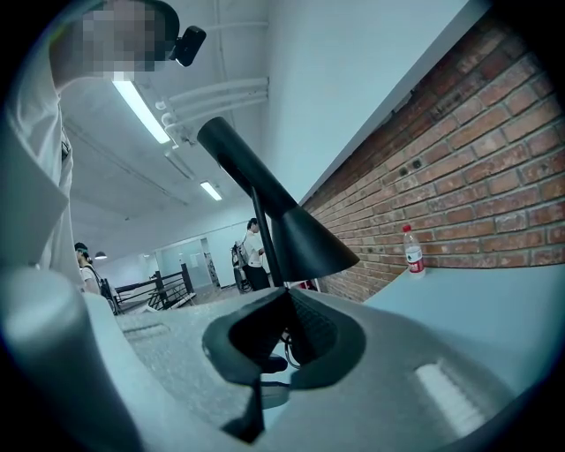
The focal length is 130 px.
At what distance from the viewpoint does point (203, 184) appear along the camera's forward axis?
279.1 cm

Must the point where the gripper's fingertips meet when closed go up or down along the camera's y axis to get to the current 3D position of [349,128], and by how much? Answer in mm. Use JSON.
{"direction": "up", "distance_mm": 481}

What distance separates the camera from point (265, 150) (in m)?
2.218

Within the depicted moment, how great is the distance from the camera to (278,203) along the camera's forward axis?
170 millimetres

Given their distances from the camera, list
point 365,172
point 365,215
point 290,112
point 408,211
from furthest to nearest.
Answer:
point 290,112, point 365,215, point 365,172, point 408,211

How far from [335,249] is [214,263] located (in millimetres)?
4964

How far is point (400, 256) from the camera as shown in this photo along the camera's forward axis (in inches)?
22.02

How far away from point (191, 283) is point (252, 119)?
5.371 metres

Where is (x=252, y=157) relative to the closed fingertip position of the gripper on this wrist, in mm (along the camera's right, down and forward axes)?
(-32, -134, 46)

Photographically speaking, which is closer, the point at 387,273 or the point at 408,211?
the point at 408,211

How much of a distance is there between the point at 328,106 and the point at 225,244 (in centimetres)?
464.3

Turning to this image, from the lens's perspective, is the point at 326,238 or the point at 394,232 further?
the point at 394,232

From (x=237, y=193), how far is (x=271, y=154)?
118.70 inches

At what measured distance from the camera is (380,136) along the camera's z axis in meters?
0.476

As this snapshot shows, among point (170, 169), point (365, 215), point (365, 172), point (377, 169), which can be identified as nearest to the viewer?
point (377, 169)

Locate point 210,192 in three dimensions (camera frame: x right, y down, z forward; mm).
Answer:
(-1993, -812, 3263)

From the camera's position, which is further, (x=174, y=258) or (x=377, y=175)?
(x=174, y=258)

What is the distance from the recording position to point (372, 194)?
25.72 inches

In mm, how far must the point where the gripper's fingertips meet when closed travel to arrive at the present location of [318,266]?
62

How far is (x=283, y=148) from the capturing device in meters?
1.360

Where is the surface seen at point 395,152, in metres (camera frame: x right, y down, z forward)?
(0.479, -0.309, 0.441)

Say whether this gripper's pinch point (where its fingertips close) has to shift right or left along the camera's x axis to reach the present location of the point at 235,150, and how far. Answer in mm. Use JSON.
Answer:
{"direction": "left", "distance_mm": 51}

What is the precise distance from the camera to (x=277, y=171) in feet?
6.159

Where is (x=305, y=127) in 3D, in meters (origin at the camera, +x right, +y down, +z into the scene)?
(0.144, -0.684, 0.829)

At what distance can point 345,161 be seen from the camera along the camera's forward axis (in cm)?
75.5

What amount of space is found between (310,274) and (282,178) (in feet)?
5.790

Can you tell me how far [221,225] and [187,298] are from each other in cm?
276.0
